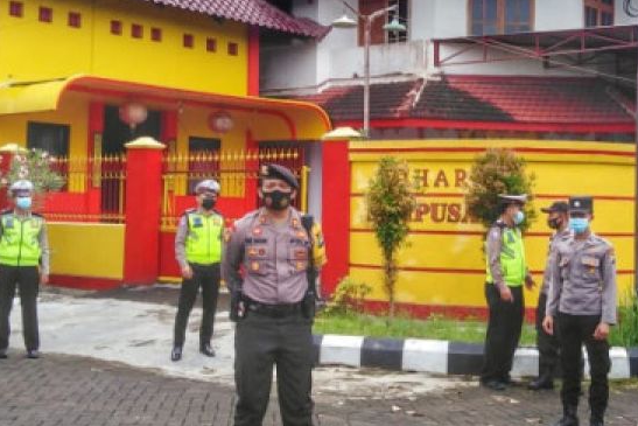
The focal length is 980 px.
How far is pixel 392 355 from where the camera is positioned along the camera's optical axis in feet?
29.2

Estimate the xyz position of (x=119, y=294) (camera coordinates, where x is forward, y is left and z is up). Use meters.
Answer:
(13.49, 2.65, -1.08)

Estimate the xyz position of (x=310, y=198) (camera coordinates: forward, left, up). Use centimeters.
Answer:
(1990, 15, 29)

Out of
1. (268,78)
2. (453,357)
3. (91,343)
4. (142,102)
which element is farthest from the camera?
(268,78)

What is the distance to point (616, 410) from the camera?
7214 millimetres

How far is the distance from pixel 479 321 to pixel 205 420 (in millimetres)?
4249

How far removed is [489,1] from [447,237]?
10.7 meters

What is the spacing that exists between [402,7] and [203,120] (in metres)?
4.79

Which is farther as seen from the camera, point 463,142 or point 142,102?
point 142,102

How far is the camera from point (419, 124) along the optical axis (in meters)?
18.1

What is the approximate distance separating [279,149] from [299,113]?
76.3 inches

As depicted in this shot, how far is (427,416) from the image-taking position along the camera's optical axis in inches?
277

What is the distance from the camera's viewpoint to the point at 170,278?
46.5 feet

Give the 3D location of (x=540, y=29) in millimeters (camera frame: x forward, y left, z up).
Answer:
(19774, -4551, 3761)

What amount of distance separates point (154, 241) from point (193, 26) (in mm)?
7409

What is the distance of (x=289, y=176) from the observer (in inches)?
203

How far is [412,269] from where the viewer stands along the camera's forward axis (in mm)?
10805

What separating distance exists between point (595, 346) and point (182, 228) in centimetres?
458

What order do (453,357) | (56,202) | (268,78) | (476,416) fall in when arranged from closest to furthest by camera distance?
(476,416), (453,357), (56,202), (268,78)

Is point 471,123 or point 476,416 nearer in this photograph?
point 476,416

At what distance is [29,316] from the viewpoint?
9591mm

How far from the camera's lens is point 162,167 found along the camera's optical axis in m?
14.2
